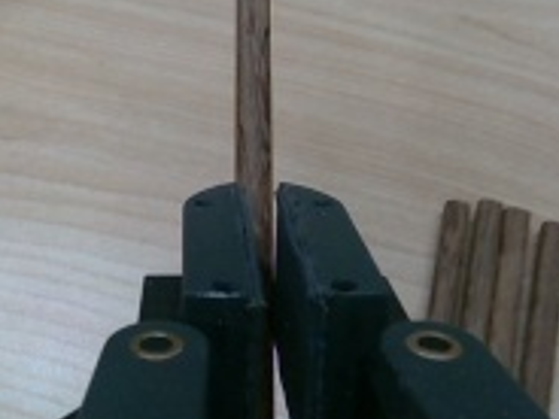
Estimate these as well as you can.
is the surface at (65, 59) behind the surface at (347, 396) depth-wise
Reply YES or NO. YES
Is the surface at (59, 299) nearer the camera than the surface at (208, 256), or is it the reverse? the surface at (208, 256)
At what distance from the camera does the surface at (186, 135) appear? 21.5 cm
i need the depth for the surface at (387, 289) 7.8 cm
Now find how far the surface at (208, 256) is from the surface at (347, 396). 2.4 cm
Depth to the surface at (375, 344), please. 7.5 cm
